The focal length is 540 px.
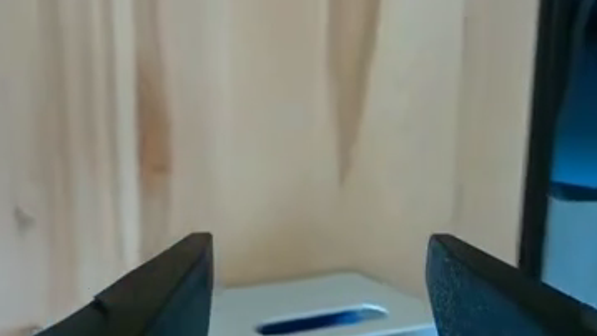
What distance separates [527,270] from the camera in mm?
348

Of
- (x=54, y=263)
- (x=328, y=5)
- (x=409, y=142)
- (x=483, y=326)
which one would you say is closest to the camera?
(x=483, y=326)

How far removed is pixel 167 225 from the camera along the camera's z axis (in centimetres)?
26.6

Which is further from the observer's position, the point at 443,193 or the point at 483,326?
the point at 443,193

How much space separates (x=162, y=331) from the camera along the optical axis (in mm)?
73

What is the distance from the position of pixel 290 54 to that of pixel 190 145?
0.223ft

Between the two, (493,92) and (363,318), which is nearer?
(363,318)

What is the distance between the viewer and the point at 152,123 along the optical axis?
25.4 centimetres

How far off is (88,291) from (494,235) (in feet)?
0.795

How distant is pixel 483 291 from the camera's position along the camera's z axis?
8.4cm

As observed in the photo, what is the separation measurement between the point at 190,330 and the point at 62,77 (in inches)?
7.31

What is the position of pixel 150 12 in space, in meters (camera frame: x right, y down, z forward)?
(-0.068, -0.071, 0.244)

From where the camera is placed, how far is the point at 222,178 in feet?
0.893

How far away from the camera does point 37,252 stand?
0.808ft

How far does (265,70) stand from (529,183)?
0.602 feet

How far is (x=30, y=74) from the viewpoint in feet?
0.757

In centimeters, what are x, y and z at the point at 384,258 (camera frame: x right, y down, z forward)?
(5.0, 5.3, 31.7)

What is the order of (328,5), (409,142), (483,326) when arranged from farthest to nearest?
1. (409,142)
2. (328,5)
3. (483,326)

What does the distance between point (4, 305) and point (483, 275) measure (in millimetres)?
235

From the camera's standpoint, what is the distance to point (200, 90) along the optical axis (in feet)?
0.851

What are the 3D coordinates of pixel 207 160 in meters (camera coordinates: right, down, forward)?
(-0.046, -0.004, 0.268)

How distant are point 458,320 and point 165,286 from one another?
0.163 feet
